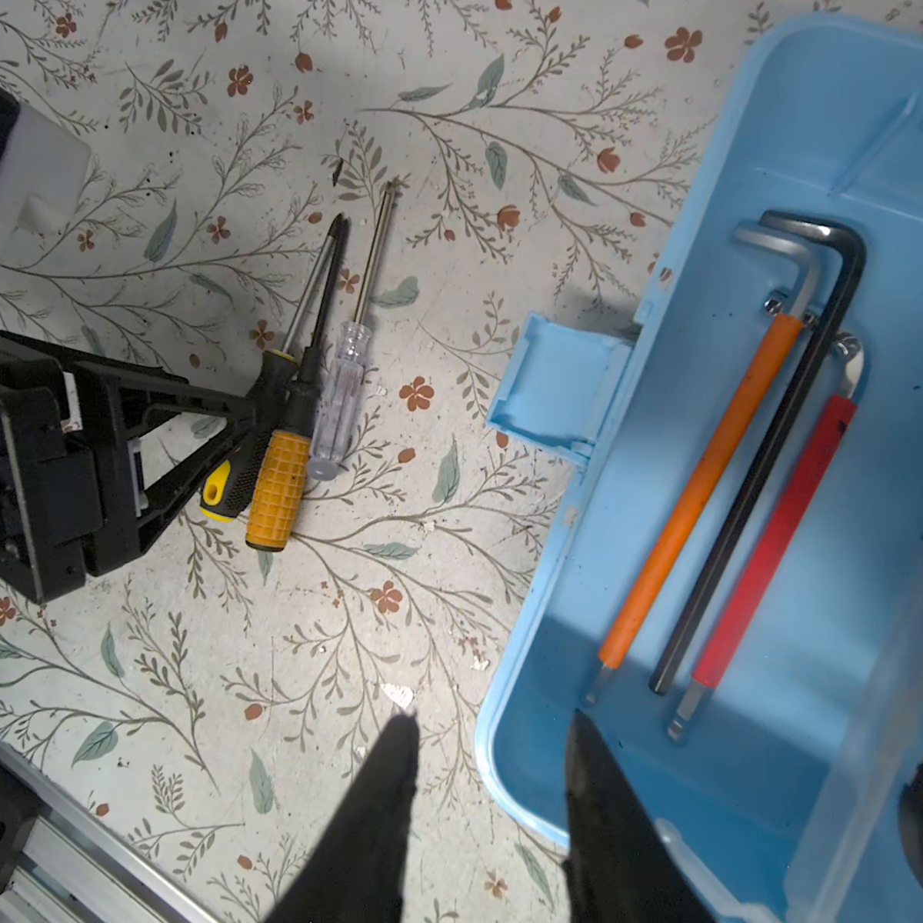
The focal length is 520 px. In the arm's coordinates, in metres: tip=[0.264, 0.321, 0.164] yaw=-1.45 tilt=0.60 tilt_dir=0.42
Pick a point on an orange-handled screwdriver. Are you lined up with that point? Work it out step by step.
Orange-handled screwdriver: at (277, 487)
Where the gripper would land if lowered straight down: (531, 638)
Gap right in the picture ≈ -0.127 m
Gap up in the picture ≈ 0.050 m
Picture right, in the arm's axes = (cos(yaw), sin(yaw)) = (cos(-1.45), sin(-1.45)) = (0.121, -0.993)
Picture up, in the arm's axes = (-sin(yaw), cos(yaw)) = (0.993, 0.121)
Move = gap right · picture right + gap up · picture up = -0.127 · (0.121, -0.993) + 0.050 · (0.993, 0.121) = (0.034, 0.132) m
Target = tip + move = (0.264, 0.321) + (0.034, 0.132) = (0.298, 0.453) m
Distance to move = √(0.034² + 0.132²) = 0.136 m
Lined up (within 0.02 m)? 0.136 ≥ 0.02, so no
